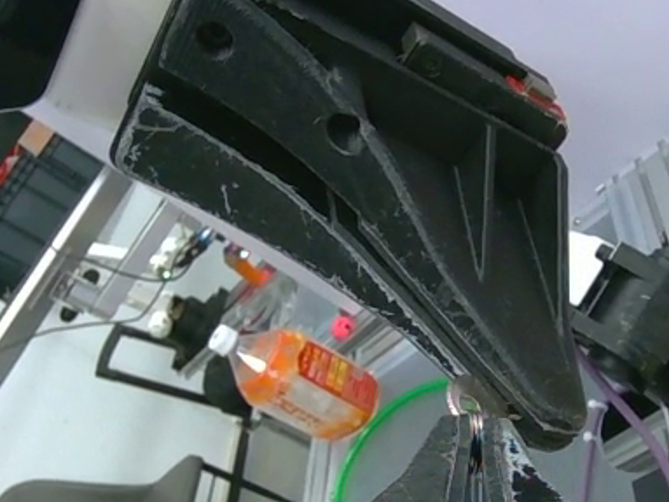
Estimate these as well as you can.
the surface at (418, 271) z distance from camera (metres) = 0.164
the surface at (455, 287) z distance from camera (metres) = 0.160
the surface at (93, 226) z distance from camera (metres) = 1.160
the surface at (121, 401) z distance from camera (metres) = 2.923
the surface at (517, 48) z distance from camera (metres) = 0.696
